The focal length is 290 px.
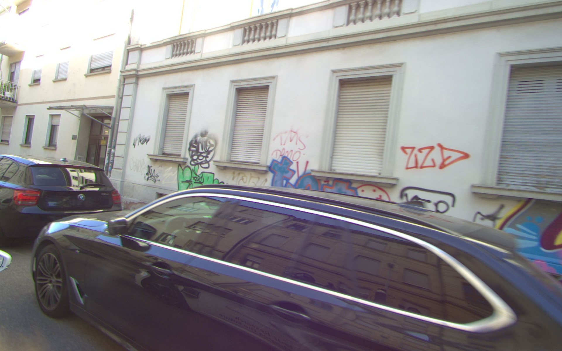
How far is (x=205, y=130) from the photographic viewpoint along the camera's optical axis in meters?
7.75

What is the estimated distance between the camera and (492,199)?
4.44 metres

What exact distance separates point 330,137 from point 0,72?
1848 cm

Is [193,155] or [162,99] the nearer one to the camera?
[193,155]

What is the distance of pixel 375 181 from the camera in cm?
528

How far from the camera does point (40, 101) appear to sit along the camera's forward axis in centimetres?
1367

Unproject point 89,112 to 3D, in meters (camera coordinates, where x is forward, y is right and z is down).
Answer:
(11.15, -7.44, -2.64)

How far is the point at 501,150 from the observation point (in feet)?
14.8

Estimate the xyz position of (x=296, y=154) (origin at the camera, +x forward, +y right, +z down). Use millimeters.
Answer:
(6263, 296, -606)

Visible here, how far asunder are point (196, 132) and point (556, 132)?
742 cm

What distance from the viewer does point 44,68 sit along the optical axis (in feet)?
45.1

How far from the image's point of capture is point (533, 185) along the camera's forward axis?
4297 mm

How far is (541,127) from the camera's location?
4.30 m

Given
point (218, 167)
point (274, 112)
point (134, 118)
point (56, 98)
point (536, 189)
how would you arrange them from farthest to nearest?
point (56, 98)
point (134, 118)
point (218, 167)
point (274, 112)
point (536, 189)

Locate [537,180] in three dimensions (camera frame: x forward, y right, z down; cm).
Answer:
(429, 378, -4)

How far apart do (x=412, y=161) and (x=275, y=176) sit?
2.83m

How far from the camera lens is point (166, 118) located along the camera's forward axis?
883 centimetres

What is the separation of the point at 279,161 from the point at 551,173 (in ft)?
15.1

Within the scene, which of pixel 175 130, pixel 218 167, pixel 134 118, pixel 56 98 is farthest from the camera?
pixel 56 98

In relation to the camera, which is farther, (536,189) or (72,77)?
(72,77)

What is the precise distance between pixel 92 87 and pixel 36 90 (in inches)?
209

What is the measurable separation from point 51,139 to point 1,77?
814 cm

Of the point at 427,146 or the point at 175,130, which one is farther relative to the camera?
the point at 175,130
